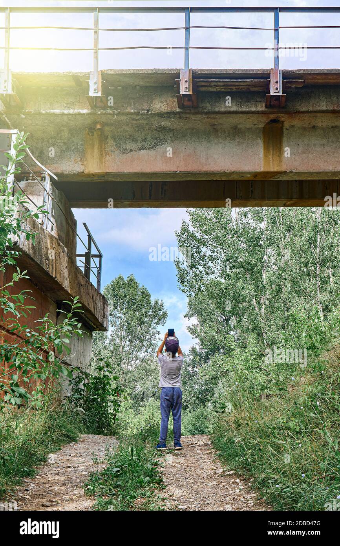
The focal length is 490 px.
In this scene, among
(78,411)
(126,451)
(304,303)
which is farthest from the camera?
(304,303)

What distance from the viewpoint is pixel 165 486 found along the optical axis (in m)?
5.48

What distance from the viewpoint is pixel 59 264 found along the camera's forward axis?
27.4 ft

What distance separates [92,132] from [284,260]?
636 inches

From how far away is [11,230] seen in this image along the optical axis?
4.74 meters

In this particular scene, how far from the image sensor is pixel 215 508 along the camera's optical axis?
496 cm

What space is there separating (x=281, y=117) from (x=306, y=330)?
3.60m

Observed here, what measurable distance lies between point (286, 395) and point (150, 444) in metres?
2.75

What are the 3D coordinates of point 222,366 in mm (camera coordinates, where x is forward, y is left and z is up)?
(22266, -2393, -4258)

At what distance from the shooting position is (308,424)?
17.8 ft

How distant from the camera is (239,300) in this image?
24.7 m

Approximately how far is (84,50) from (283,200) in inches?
178

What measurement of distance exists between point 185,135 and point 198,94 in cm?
70

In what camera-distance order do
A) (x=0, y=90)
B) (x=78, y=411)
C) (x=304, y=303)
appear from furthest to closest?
1. (x=304, y=303)
2. (x=78, y=411)
3. (x=0, y=90)

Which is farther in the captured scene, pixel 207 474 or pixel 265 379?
pixel 265 379

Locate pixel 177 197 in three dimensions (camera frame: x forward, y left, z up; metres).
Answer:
(9.59, -0.14, 1.49)

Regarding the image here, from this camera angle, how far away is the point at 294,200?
9.48 meters

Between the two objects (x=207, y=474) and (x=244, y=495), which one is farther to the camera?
(x=207, y=474)

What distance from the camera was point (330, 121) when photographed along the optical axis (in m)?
8.08

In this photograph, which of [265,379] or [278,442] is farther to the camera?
[265,379]

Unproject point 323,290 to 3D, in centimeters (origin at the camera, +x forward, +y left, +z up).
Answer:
(2116, -665, -78)

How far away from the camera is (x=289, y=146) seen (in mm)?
8125

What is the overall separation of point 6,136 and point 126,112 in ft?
6.77
